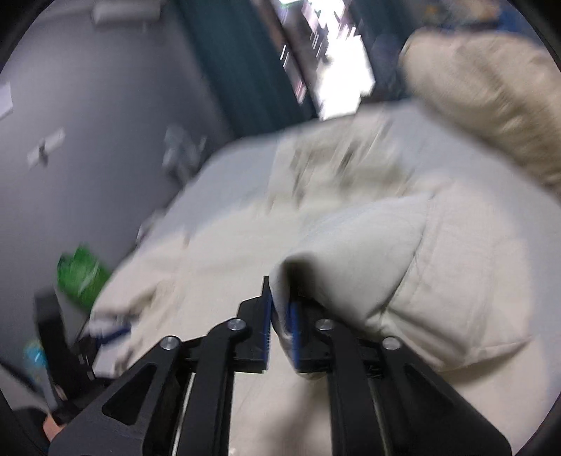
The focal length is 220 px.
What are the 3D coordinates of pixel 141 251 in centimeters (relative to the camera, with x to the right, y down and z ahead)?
(-41.2, 6.4, 54.1)

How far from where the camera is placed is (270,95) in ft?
6.182

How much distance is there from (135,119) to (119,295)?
1.657 metres

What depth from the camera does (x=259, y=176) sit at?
1.978ft

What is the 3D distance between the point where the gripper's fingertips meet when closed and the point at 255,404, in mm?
129

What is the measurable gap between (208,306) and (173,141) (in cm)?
160.4

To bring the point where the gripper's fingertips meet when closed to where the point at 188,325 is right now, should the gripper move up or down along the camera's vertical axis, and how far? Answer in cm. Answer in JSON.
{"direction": "down", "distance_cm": 9.3}

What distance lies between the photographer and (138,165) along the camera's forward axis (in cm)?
137.7

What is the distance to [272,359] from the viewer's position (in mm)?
191

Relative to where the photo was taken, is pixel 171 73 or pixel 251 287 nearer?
pixel 251 287

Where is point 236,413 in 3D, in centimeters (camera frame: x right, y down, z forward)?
(-4.1, 17.0, 14.4)

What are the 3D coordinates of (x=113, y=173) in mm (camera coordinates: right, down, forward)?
(-1209, -404, 1170)

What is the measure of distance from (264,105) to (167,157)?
1123 millimetres

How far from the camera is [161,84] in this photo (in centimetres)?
150.9

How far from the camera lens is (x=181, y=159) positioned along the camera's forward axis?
61.48 inches

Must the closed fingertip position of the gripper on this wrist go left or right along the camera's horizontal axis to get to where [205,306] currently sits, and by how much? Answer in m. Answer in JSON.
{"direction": "left", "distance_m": 0.107}

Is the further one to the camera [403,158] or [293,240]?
[403,158]

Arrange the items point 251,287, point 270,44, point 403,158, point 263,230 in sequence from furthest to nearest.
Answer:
point 270,44, point 403,158, point 263,230, point 251,287

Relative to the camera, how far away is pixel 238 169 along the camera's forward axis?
707 millimetres

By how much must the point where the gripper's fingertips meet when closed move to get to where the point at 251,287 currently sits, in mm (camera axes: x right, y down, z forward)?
(-41, 41, 152)

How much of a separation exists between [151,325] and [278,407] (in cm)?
22.5

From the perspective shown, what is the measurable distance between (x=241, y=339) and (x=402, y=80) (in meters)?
1.553

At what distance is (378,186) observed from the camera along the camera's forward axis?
0.309 metres

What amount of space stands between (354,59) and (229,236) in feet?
7.817

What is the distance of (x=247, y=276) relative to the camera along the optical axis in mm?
299

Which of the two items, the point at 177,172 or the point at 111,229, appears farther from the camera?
the point at 177,172

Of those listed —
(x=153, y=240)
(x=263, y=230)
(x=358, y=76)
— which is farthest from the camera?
(x=358, y=76)
